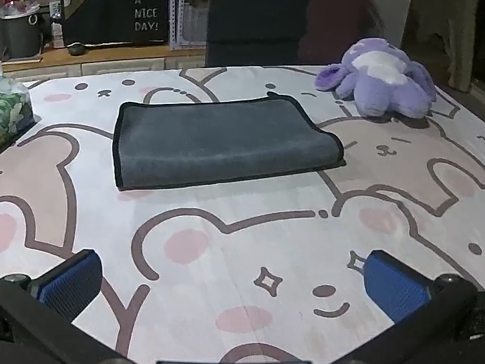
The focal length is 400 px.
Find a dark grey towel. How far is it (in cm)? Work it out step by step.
Location: (218, 142)
Edge pixels: (112, 148), (331, 133)
Size in the image = sqrt((331 - 112)^2 + (148 - 133)^2) = 220 px
Real size ≈ 30.4 cm
Depth = focal length * real size / size in the image = 400 * 30.4 / 220 = 55.3 cm
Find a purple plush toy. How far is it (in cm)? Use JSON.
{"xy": [381, 78], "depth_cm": 65.5}
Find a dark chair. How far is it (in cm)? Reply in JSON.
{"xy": [259, 17], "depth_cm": 135.2}
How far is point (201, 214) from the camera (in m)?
0.45
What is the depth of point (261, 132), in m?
0.57
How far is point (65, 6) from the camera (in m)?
1.98
